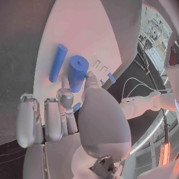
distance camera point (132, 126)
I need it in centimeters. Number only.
87.9
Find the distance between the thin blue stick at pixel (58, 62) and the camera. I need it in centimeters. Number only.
8.0
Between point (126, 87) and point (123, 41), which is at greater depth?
point (126, 87)
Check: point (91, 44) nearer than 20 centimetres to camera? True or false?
true
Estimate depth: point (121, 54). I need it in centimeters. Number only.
27.0
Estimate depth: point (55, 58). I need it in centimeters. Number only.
7.8
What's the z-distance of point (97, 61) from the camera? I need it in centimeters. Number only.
16.9
